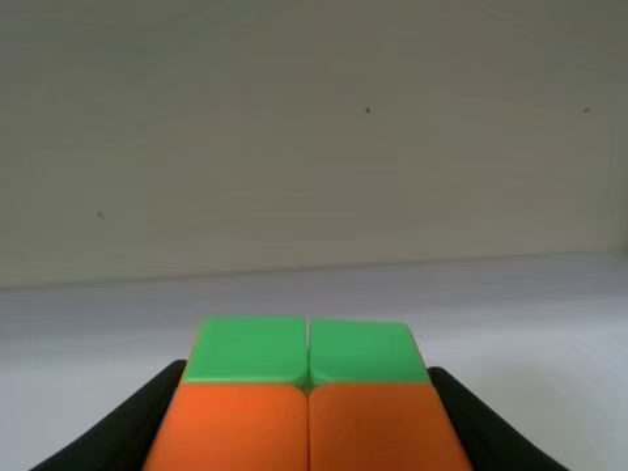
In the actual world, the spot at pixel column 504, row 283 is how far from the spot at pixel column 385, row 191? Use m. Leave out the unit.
0.101

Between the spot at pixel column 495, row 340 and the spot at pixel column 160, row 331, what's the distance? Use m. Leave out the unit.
0.183

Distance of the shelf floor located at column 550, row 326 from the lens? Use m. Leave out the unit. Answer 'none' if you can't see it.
0.244

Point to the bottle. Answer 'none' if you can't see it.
none

